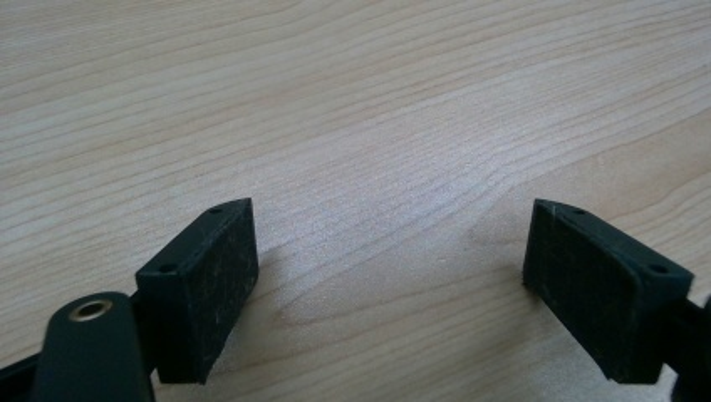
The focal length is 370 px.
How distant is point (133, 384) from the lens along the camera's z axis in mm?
46

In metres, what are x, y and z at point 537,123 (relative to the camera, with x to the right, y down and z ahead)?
(0.066, -0.029, 0.132)

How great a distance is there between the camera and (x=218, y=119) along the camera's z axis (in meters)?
0.13

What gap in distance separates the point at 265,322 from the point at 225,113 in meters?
0.08

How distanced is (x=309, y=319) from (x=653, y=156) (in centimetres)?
12.8

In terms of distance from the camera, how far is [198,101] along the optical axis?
0.448 ft

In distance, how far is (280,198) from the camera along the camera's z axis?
117mm

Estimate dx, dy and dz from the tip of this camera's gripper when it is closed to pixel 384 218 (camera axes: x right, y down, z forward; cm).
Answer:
(0.0, -0.2, 0.1)

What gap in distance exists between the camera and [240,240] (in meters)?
0.08

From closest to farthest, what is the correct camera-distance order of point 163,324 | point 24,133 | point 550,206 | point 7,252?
point 163,324, point 550,206, point 7,252, point 24,133

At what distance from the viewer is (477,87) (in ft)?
0.46

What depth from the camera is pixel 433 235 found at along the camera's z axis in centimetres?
11.2

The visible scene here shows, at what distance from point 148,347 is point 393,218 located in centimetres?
7.3

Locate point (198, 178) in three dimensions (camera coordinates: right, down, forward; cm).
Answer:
(-5.2, -0.8, 12.1)

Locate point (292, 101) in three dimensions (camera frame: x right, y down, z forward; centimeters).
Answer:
(-2.4, -3.8, 13.7)

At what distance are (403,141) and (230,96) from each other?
0.07m

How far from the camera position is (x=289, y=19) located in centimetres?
15.9

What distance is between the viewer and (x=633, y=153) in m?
0.13

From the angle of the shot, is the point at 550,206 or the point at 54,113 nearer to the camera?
the point at 550,206

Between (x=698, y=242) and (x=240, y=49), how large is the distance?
0.17 m

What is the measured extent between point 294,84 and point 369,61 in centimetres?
3.2

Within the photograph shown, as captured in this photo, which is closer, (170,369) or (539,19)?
(170,369)

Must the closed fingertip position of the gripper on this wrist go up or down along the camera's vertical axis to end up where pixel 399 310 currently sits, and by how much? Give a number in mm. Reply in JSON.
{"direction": "down", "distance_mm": 23}

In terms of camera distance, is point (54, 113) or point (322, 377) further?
point (54, 113)

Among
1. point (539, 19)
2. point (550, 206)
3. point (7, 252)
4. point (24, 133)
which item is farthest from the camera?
point (539, 19)

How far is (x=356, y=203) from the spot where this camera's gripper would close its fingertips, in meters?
0.01

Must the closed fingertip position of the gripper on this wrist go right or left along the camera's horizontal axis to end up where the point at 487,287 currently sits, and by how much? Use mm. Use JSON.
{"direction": "right", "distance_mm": 28}
